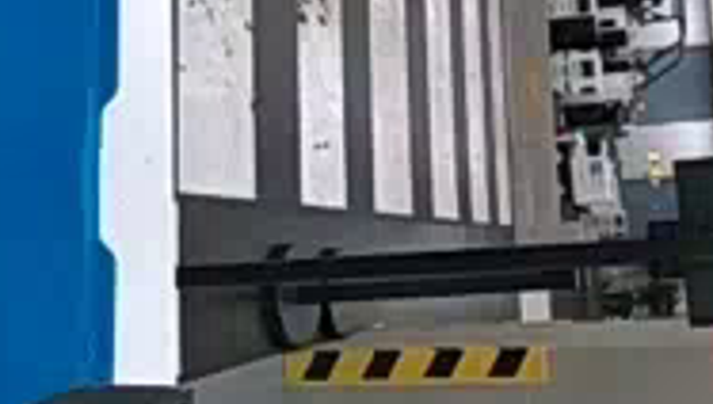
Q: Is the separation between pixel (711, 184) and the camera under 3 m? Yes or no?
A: Yes
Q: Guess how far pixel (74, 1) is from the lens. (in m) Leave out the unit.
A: 0.472
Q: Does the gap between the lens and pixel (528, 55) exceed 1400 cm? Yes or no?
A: No
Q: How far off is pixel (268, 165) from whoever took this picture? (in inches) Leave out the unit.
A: 101.6
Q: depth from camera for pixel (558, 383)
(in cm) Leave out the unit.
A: 231.4
